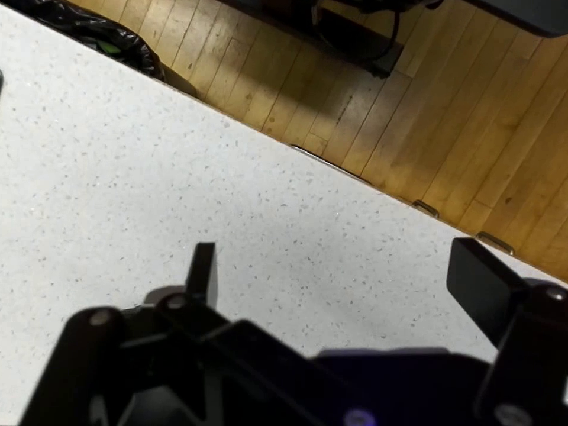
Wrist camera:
**distance from camera to the point at (37, 260) (cm)?**
33.5

**Could you check which is nearer to the camera, the point at (428, 103) or the point at (294, 216)?**
point at (294, 216)

**Give me the difference in range between the wooden floor at (319, 89) and the point at (139, 265), the first being farther. Measure in cm.**
80.4

**What's the range from the camera to the point at (339, 186) (cm)?**
31.8

**ok so the point at (370, 168) and the point at (54, 407), which one is further away from the camera in this shot**
point at (370, 168)

